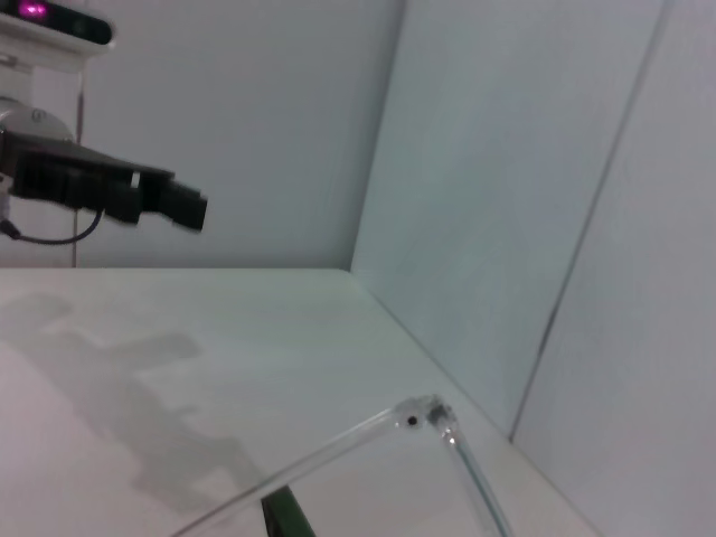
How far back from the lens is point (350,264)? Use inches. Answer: ~39.9 inches.
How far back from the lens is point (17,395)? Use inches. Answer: ~22.6 inches.
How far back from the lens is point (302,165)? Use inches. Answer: ~35.6 inches.
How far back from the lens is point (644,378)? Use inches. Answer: ~20.7 inches.
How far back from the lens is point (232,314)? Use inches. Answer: ~30.8 inches.
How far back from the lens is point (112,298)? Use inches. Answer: ~29.8 inches.
